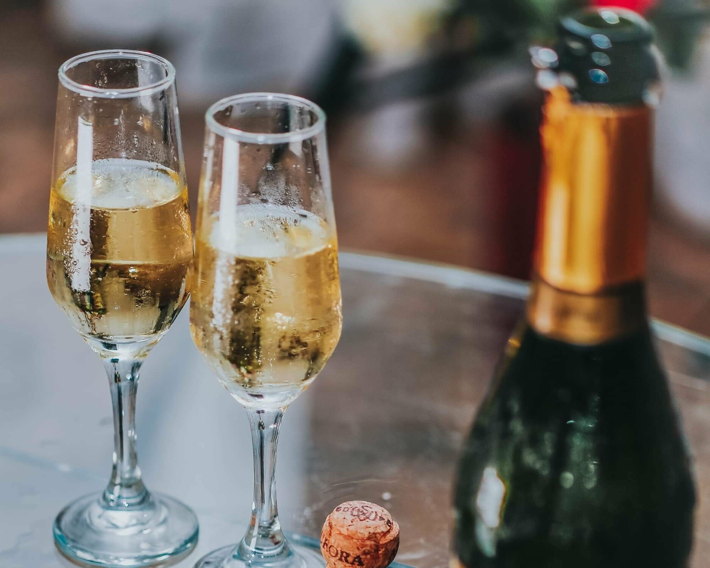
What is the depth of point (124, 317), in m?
0.826
